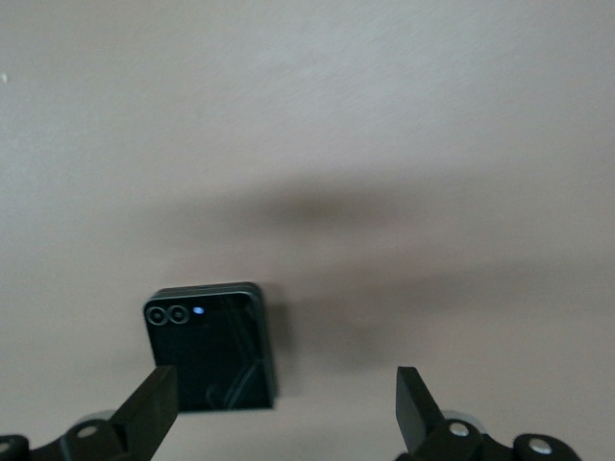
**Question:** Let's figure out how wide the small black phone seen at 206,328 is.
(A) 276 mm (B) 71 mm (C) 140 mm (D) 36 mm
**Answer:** (B) 71 mm

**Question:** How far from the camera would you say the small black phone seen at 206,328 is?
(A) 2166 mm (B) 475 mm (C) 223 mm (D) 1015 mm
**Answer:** (C) 223 mm

